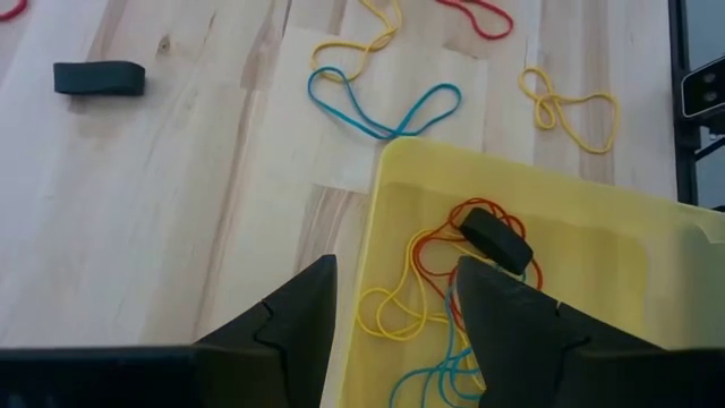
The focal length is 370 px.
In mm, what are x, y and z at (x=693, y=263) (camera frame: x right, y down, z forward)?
(280, 47, 310)

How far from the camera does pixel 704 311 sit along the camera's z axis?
299 millimetres

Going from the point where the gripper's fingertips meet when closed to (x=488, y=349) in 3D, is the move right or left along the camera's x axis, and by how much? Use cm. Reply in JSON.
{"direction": "right", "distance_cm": 1.9}

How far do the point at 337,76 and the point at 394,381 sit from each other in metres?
0.235

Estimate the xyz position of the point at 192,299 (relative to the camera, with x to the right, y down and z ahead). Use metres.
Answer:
(-0.116, 0.061, 0.244)

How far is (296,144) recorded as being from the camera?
0.915ft

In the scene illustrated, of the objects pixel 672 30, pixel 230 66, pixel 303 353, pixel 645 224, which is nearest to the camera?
pixel 303 353

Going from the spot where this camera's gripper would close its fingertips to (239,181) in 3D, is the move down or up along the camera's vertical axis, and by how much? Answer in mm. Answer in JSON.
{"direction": "up", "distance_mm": 38}

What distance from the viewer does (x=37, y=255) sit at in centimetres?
23.5

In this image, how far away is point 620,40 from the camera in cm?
35.4

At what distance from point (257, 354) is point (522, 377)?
0.170ft

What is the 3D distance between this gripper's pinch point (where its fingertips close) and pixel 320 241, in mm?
163

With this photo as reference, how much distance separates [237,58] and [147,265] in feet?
0.550

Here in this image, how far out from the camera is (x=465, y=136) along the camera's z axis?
304 millimetres

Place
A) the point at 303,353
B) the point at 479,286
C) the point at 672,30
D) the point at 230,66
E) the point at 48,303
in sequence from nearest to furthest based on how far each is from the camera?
the point at 303,353 < the point at 479,286 < the point at 48,303 < the point at 230,66 < the point at 672,30

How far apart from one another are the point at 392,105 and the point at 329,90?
0.053 meters

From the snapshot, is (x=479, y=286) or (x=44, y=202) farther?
(x=44, y=202)

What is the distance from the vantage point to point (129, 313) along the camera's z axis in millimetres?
237

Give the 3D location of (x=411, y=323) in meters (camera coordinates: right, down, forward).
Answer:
(0.033, 0.083, 0.263)

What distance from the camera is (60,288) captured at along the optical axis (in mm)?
233

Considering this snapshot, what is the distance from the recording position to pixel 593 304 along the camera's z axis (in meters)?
0.290

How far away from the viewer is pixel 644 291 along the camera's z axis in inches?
11.78

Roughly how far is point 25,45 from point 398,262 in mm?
311

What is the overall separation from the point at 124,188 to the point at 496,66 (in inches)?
12.35

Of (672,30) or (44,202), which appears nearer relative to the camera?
(44,202)

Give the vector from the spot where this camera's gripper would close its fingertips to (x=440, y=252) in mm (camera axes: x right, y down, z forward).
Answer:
(46, 14, 168)

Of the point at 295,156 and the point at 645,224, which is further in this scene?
the point at 645,224
